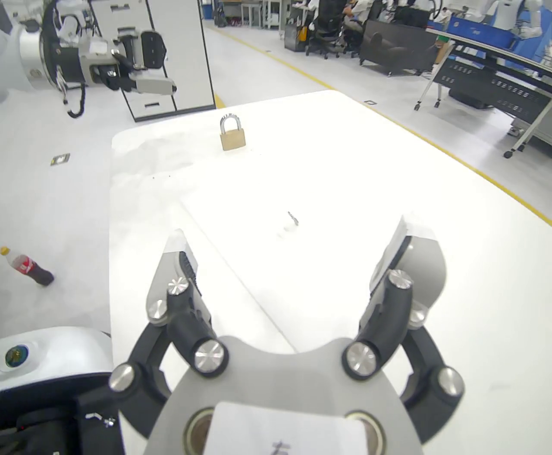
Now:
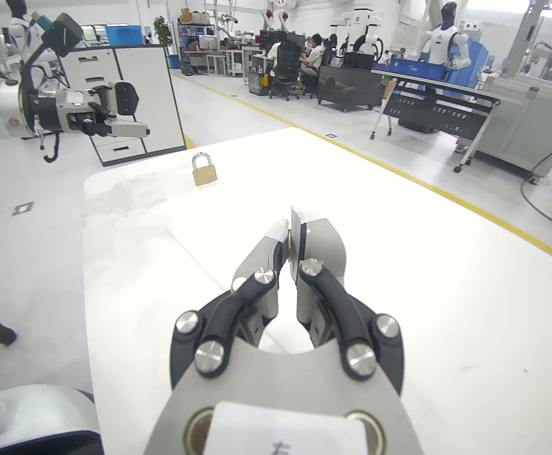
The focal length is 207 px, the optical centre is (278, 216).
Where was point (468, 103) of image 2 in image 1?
[532, 79]
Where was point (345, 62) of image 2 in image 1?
[396, 17]
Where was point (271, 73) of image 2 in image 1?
[311, 26]
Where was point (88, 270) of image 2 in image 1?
[114, 229]
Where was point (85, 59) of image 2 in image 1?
[117, 7]
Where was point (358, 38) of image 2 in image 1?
out of view
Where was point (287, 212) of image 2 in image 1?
[316, 189]
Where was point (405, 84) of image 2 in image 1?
[463, 49]
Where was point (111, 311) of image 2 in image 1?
[134, 272]
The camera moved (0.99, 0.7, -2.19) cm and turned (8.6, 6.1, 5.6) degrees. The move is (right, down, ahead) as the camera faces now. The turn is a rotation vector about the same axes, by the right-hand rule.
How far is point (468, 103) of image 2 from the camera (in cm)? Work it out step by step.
In image 1: (532, 79)
Lens distortion: too large to triangulate
Estimated depth ≈ 172.6 cm
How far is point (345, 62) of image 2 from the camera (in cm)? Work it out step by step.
In image 1: (396, 17)
Lens distortion: too large to triangulate
Estimated depth ≈ 318.4 cm
